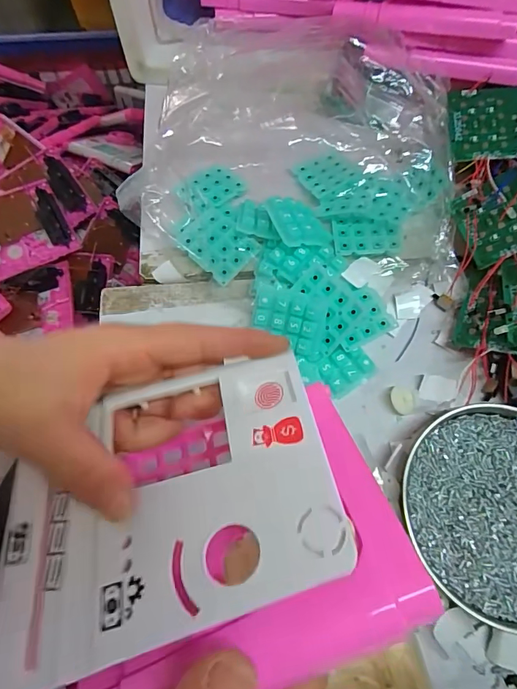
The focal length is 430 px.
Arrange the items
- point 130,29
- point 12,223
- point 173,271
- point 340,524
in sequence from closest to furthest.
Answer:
point 340,524, point 173,271, point 130,29, point 12,223

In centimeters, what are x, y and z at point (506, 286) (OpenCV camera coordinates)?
(18.9, -4.5, 32.4)

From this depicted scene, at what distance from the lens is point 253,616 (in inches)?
6.10

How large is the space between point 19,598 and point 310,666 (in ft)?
0.376

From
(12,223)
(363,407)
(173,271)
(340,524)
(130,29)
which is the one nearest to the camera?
(340,524)

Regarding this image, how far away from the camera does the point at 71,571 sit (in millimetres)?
179

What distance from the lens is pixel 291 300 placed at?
13.41 inches

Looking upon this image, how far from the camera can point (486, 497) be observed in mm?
300

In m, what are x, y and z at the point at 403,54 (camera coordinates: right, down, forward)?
(0.138, -0.274, 0.395)

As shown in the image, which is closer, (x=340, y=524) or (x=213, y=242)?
(x=340, y=524)

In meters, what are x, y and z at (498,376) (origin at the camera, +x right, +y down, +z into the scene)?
(0.185, 0.024, 0.329)

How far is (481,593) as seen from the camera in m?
0.268

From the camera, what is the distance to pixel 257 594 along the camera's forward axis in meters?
0.157

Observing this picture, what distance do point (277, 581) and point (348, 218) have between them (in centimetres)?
30.3

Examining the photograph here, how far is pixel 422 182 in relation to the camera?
0.381m

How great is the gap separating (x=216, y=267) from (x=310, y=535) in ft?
0.808

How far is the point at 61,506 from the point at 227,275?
22.2 cm

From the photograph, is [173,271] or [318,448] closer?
[318,448]

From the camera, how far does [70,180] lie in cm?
75.1

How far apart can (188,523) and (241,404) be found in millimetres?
59

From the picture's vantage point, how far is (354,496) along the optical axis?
189 mm

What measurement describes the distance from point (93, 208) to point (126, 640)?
73.1 cm

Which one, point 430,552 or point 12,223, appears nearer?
point 430,552
